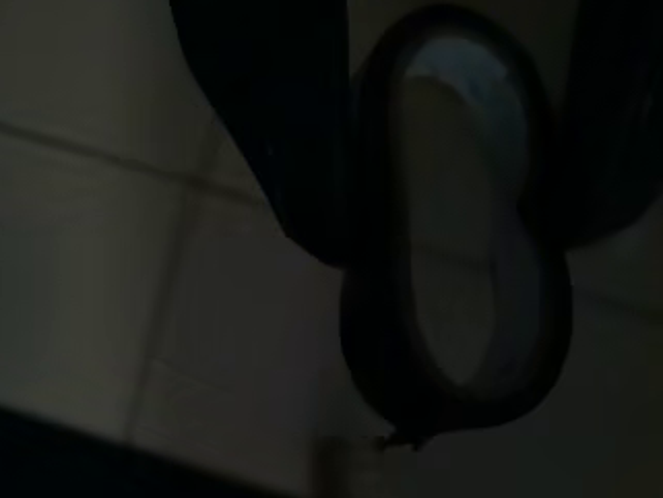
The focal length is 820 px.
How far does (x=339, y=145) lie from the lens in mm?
83

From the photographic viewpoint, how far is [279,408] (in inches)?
27.23

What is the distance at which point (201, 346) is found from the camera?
0.707 meters

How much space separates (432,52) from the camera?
9.5 cm

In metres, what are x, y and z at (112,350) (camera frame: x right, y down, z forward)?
(-0.189, 0.089, 0.718)

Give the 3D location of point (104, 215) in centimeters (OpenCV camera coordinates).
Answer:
(-19.4, -2.6, 72.7)

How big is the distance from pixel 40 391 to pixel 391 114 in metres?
0.704

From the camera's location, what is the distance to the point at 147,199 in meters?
0.722

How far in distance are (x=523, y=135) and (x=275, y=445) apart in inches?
24.71

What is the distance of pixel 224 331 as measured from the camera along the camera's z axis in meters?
0.705

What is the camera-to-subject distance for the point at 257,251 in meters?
0.705

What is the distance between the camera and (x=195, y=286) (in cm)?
71.1

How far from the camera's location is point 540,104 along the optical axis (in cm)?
9.4

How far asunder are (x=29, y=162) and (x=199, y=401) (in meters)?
0.255

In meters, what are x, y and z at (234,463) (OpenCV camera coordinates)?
(-0.083, 0.185, 0.695)
